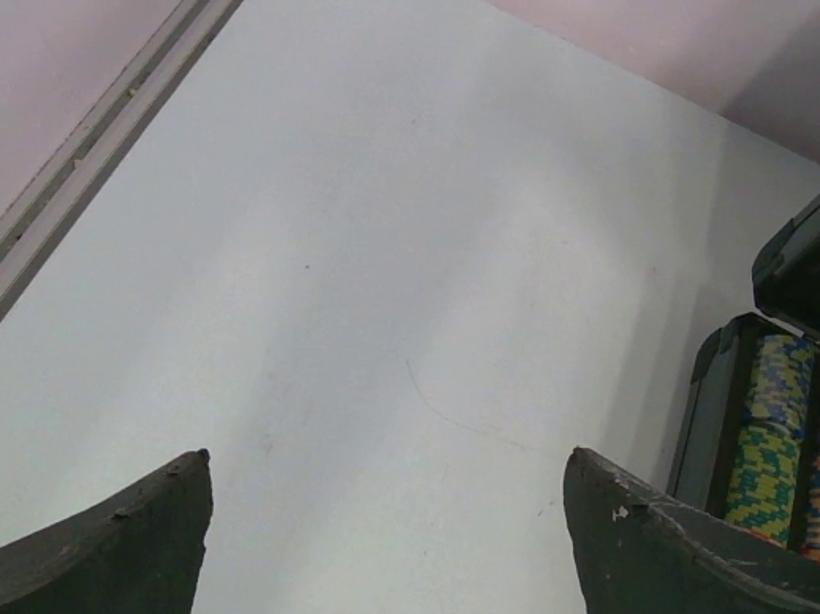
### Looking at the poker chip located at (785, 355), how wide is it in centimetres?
3.7

